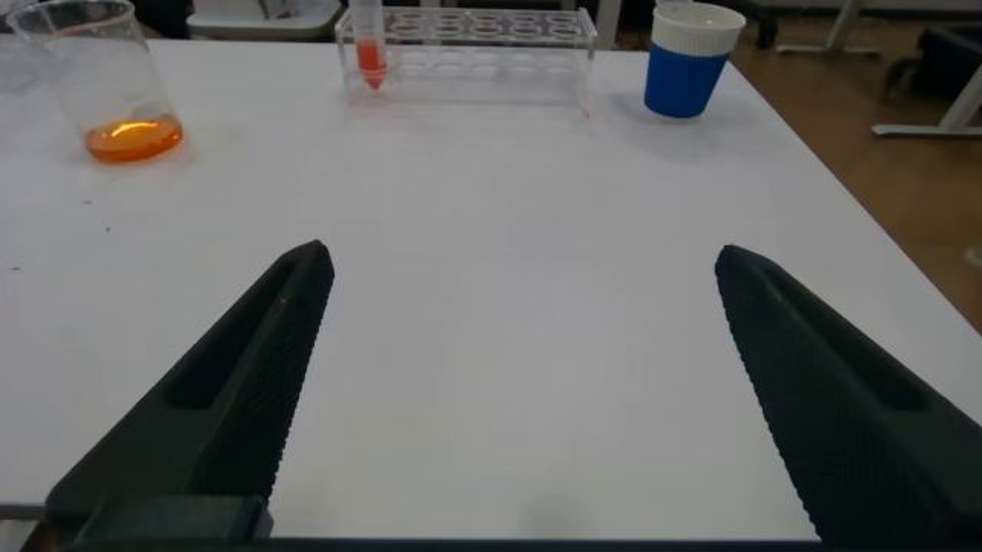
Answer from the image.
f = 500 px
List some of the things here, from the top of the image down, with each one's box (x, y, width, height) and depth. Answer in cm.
1. glass beaker: [8, 0, 175, 163]; 36.0 cm
2. plastic centrifuge tube: [350, 0, 37, 90]; 47.8 cm
3. blue paper cup: [644, 2, 102, 116]; 42.2 cm
4. clear test tube rack: [336, 8, 261, 109]; 48.5 cm

